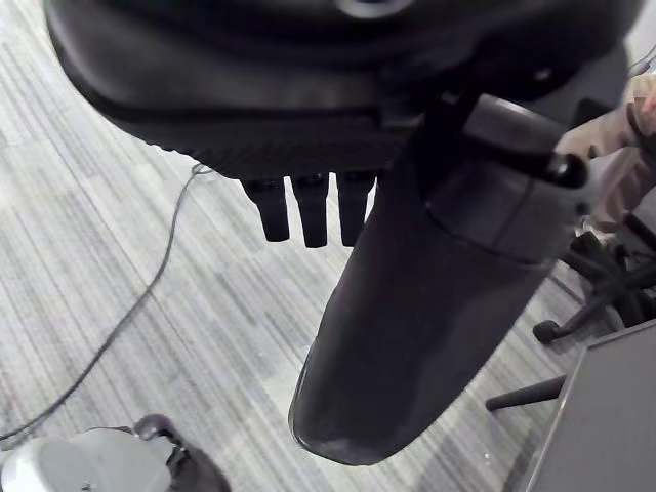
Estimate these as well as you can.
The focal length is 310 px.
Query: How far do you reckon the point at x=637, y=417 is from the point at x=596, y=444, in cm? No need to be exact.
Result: 6 centimeters
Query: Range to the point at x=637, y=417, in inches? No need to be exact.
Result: 14 inches
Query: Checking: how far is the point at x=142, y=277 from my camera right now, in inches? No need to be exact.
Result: 25 inches
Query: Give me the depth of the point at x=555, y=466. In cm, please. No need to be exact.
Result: 38 centimeters
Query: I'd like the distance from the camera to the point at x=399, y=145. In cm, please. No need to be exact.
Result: 6 centimeters
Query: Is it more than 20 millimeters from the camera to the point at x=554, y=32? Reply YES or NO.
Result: YES
